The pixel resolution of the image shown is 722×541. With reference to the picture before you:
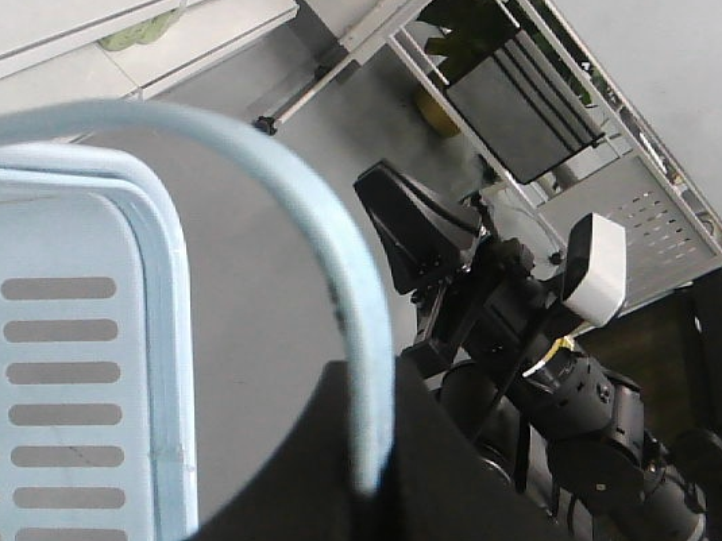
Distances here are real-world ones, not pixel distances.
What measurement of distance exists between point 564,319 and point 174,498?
22.2 cm

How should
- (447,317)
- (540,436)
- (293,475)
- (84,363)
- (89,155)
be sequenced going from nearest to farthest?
(293,475)
(89,155)
(84,363)
(447,317)
(540,436)

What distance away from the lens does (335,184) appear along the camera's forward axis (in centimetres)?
211.4

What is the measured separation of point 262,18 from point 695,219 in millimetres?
1404

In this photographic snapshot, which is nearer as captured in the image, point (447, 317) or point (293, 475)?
point (293, 475)

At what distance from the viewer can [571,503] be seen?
1.579 ft

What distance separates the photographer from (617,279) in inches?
13.71

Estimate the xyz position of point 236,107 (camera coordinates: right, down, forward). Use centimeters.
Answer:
(-35.6, -46.8, 190.7)

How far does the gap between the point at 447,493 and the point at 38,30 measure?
1.078 m

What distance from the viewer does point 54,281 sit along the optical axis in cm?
25.9

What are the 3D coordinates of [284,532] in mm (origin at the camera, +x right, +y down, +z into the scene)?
(-8, 26, 69)

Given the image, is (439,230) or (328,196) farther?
(439,230)

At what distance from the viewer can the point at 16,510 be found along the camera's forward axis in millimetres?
273

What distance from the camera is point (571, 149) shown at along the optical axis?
6.425 ft

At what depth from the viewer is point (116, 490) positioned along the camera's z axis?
0.884ft

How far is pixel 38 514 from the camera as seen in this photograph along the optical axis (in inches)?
10.73

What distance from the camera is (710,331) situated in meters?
1.918

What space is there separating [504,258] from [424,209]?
5.4 centimetres

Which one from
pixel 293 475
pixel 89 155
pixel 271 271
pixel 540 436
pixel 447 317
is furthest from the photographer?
pixel 271 271

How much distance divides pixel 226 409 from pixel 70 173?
1.249m

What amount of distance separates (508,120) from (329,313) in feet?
2.554

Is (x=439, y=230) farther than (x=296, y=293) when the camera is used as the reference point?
No

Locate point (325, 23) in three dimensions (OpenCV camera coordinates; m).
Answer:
(-0.125, -0.873, 2.339)
